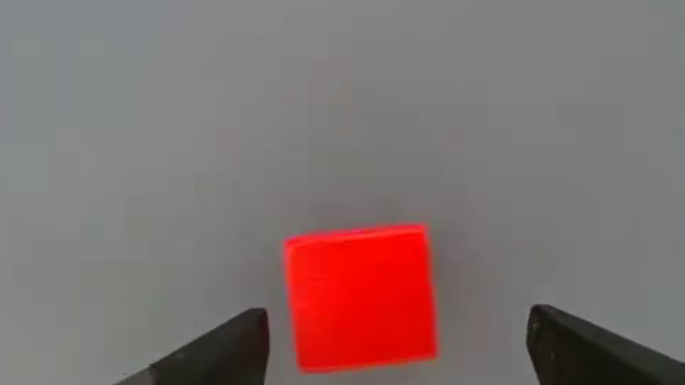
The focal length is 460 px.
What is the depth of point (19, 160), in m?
0.117
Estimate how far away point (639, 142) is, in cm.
12.6
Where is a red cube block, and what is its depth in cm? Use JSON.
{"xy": [360, 297], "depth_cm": 10.1}
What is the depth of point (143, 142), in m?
0.118
